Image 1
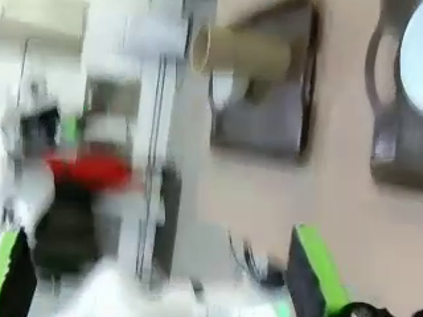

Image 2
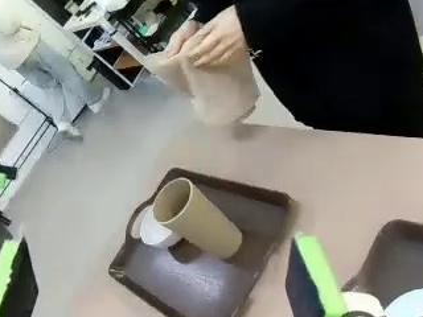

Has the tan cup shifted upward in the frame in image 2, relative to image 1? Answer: no
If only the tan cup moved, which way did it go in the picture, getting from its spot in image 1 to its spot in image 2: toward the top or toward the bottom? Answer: toward the bottom
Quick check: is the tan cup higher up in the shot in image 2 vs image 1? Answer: no
